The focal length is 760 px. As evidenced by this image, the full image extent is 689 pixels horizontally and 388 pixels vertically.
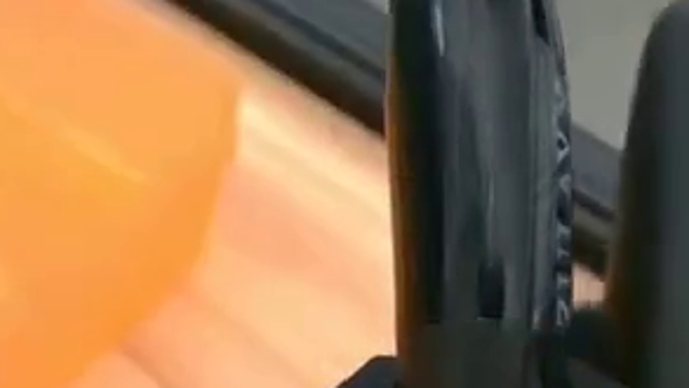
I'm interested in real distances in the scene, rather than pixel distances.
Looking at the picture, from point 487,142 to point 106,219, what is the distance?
0.213m

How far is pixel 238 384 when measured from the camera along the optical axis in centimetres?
23.6

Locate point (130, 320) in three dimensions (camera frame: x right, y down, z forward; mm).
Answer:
(-67, 41, 247)

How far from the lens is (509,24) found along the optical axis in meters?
0.083

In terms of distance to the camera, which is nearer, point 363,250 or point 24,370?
point 24,370

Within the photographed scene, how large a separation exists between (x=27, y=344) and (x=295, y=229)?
0.308ft

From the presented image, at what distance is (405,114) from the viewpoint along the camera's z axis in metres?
0.085

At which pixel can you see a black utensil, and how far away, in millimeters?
[480, 184], 81 millimeters

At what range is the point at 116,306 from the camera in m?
0.250

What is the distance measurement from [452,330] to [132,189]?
0.712 feet

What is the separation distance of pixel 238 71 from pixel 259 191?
6.6 centimetres

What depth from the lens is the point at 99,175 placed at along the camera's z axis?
0.283 m

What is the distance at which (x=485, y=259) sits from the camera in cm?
8.1

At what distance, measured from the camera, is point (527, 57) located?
3.28 inches

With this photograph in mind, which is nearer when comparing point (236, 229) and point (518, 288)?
point (518, 288)

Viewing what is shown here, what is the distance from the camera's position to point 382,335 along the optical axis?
0.253 metres

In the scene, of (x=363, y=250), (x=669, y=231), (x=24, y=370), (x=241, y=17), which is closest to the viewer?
(x=669, y=231)

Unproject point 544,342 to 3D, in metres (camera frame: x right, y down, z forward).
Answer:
(0.023, 0.017, 0.083)
